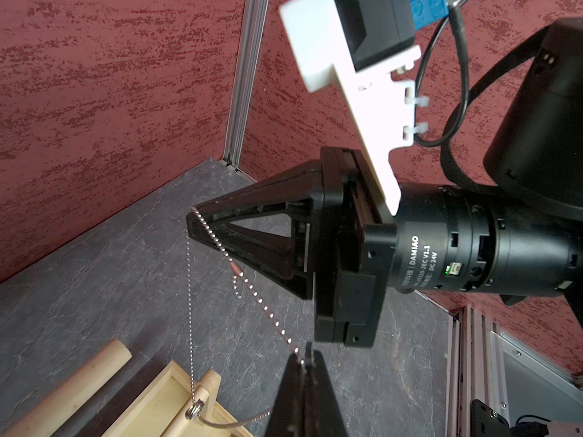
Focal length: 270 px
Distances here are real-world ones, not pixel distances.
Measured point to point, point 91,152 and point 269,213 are 430 mm apart.
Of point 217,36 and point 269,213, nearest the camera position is point 269,213.
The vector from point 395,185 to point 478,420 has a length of 585 mm.
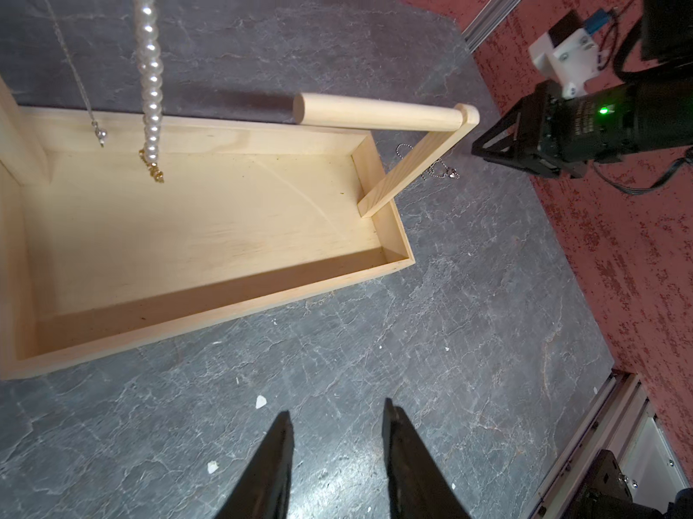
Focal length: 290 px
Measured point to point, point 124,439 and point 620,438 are 666 mm apart.
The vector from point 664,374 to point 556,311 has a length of 254 mm.
